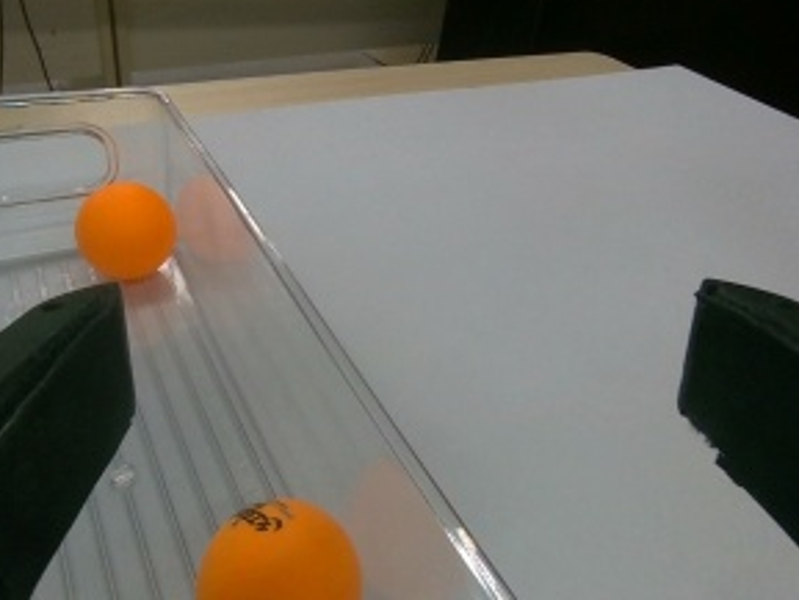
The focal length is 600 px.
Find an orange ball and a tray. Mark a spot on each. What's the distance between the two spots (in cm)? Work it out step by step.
Orange ball: pixel (123, 217), depth ≈ 23.4 cm
Tray: pixel (261, 427), depth ≈ 21.4 cm
Difference in the image plane ≈ 9.6 cm
Depth difference = 23.4 - 21.4 = 2.0 cm
Total distance = sqrt(difference in the image plane^2 + depth difference^2) = sqrt(9.6^2 + 2.0^2) = 9.8 cm
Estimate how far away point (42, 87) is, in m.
1.37
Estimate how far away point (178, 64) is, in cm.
150.6
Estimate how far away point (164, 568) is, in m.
0.17
